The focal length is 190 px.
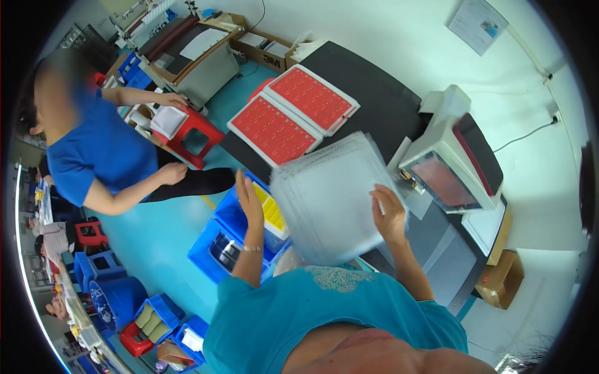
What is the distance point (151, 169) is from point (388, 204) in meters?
0.843

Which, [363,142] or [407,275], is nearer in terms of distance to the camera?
[407,275]

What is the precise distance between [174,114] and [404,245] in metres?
1.295

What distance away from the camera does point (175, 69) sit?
0.775 meters

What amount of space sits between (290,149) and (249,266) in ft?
1.228

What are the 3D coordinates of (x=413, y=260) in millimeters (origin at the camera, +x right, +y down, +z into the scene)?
(261, 162, 369)

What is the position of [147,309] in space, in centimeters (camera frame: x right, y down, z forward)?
(-125.4, 97.9, 96.6)

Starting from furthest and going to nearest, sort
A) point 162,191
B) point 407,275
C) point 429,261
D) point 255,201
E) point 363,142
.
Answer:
point 162,191, point 429,261, point 363,142, point 255,201, point 407,275

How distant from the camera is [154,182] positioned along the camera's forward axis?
558 mm

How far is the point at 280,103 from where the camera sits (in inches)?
24.58

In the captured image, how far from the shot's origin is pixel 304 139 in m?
0.611

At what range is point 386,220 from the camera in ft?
1.302

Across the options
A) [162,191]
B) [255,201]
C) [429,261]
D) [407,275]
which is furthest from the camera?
[162,191]

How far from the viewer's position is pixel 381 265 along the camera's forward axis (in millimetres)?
574

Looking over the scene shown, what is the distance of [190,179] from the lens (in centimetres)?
99.5

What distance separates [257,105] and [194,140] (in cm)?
121.7

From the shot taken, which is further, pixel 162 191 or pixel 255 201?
pixel 162 191

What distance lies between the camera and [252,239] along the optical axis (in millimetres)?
468

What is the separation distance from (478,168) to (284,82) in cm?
67.2

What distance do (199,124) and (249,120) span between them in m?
0.707

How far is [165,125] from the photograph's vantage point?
92.6cm

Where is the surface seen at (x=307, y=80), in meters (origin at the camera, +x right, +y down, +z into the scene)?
(0.025, -0.415, 0.641)

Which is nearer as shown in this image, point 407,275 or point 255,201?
point 407,275
